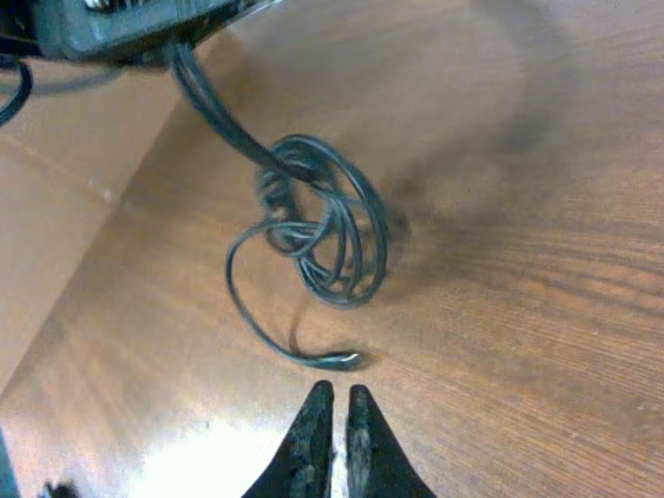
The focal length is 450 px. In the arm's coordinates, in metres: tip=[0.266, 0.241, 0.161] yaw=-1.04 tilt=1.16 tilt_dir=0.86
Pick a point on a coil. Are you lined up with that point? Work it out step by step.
Coil: at (327, 235)
Spot straight below the gripper: (567, 495)
Offset right in the picture ≈ -0.139 m
Offset up in the picture ≈ 0.207 m
Picture right, in the arm's axes = (cos(yaw), sin(yaw)) = (cos(-1.04), sin(-1.04)) = (0.506, -0.862)
Picture up, in the arm's axes = (-sin(yaw), cos(yaw)) = (0.862, 0.506)
Move = offset right × picture right + offset up × picture up = -0.139 × (0.506, -0.862) + 0.207 × (0.862, 0.506) = (0.108, 0.225) m
Target = tip + move = (0.266, 0.241) + (0.108, 0.225) = (0.374, 0.466) m
Length of the move = √(0.108² + 0.225²) = 0.250 m
Lined up (within 0.02 m)? 0.250 ≥ 0.02, so no
